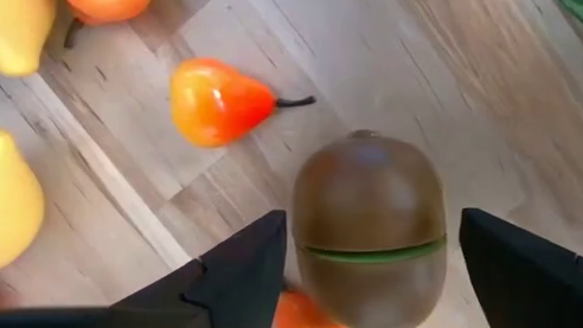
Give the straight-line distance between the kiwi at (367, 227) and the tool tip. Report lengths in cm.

0.4

